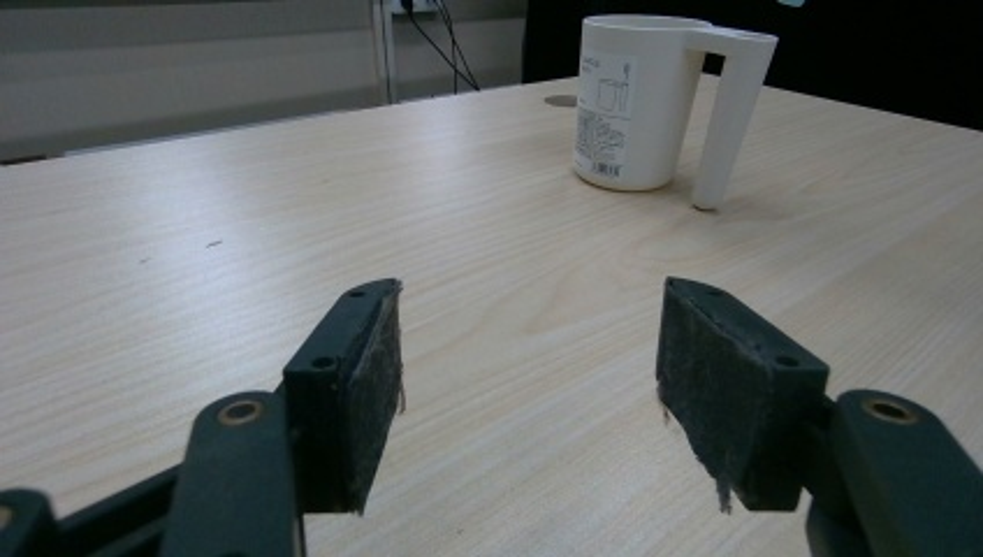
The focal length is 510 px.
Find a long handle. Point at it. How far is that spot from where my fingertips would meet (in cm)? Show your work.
Where the fingertips would meet: pixel (534, 312), depth ≈ 11.4 cm
Long handle: pixel (724, 119), depth ≈ 27.3 cm
Forward = object depth - fingertip depth = 27.3 - 11.4 = 15.9 cm
Right of the fingertips ≈ 11.7 cm
Down from the fingertips ≈ -9.4 cm
Total distance = sqrt(forward^2 + right^2 + down^2) = sqrt(15.9^2 + 11.7^2 + (-9.4)^2) = 21.9 cm
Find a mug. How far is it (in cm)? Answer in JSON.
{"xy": [631, 98], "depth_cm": 28.9}
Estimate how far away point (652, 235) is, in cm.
28.0
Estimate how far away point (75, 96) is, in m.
1.103
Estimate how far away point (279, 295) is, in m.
0.225
